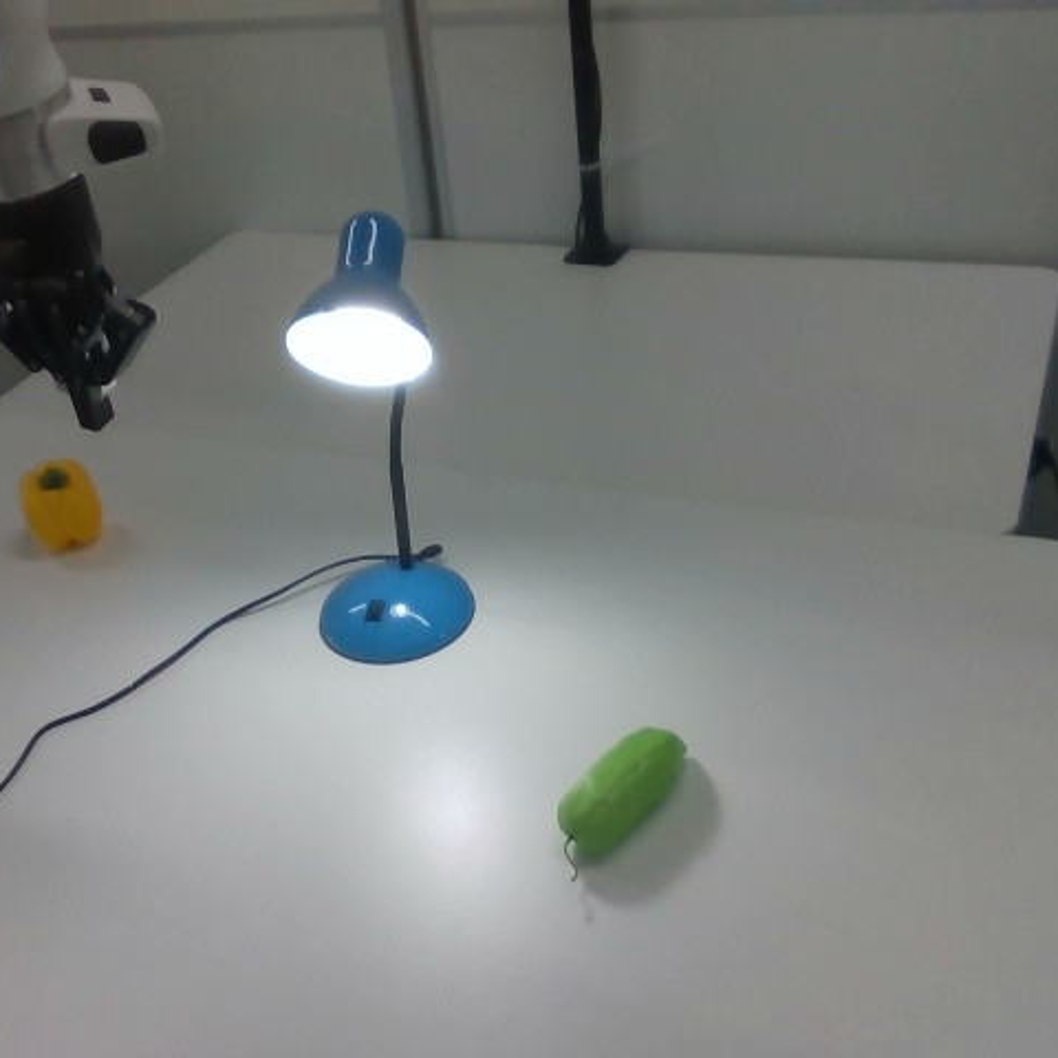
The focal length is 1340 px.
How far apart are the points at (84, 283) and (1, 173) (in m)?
0.088
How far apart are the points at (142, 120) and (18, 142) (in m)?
0.072
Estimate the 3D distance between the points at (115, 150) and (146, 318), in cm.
10.7
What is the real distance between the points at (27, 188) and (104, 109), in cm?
6.3
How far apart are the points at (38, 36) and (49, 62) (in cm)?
1.5
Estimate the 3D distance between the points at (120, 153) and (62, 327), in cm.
11.9
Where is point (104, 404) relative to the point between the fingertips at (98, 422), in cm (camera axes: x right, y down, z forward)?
0.9, -1.0, -2.0
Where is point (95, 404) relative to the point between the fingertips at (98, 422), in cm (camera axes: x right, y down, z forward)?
0.4, -1.0, -2.2
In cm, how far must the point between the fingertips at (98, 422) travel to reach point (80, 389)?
3.7
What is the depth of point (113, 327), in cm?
82.8
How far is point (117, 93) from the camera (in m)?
0.784
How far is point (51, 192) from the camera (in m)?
0.790
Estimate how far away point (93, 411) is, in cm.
88.6
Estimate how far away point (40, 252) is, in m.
0.781
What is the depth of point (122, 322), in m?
0.819
